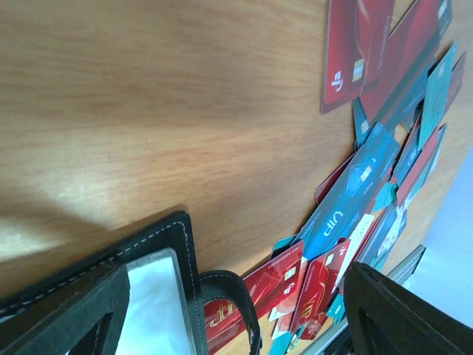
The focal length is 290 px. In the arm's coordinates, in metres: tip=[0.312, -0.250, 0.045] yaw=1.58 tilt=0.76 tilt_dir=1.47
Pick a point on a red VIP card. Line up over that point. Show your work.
Red VIP card: pixel (358, 25)
Going straight down, the gripper lands at: (184, 232)
Offset right in the image ≈ 0.106 m
Offset up in the image ≈ 0.070 m
Image right, in the arm's axes = (cos(yaw), sin(yaw)) = (cos(1.58), sin(1.58)) = (-0.009, 1.000)
Image up, in the arm's axes = (-sin(yaw), cos(yaw)) = (-1.000, -0.009)
Move = offset right * image right + offset up * image up = 0.106 * (-0.009, 1.000) + 0.070 * (-1.000, -0.009) = (-0.071, 0.105) m
Target = tip + move = (0.312, -0.250) + (-0.071, 0.105) = (0.241, -0.145) m
Length of the move = sqrt((-0.071)^2 + 0.105^2) = 0.127 m
Lined up before the move (within 0.02 m)? 0.127 >= 0.02, so no
